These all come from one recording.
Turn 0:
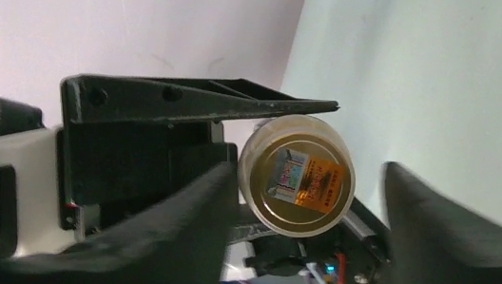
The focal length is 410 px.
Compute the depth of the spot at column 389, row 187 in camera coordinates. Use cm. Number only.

12.7

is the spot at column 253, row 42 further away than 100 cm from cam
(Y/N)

N.

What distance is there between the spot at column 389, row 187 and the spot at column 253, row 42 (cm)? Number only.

66.5

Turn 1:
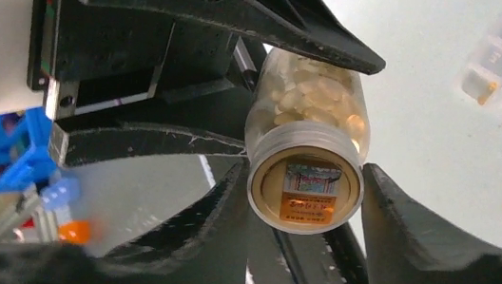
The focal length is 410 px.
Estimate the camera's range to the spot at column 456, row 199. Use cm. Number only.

37.3

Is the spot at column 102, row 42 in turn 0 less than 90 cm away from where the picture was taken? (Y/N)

Y.

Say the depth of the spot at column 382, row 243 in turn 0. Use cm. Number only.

52.6

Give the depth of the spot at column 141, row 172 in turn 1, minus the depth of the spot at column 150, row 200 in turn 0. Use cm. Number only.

44.6

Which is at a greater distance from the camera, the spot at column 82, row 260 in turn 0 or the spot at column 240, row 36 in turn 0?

spot at column 240, row 36 in turn 0

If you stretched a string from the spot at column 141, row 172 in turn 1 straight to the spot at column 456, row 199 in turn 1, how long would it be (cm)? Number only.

47.4

